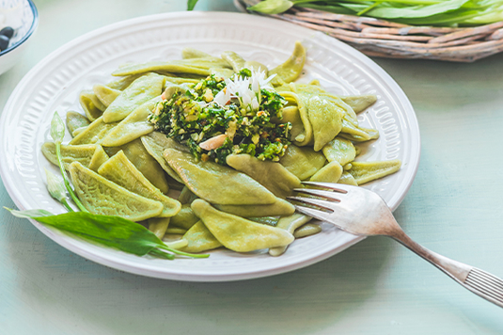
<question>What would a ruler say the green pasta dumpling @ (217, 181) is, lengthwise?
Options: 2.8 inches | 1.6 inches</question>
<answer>2.8 inches</answer>
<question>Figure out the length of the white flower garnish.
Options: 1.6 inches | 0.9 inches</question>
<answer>1.6 inches</answer>
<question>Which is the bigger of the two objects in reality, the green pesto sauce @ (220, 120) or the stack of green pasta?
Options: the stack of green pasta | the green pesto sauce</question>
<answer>the stack of green pasta</answer>
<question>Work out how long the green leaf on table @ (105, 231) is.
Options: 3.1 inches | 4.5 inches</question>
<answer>4.5 inches</answer>
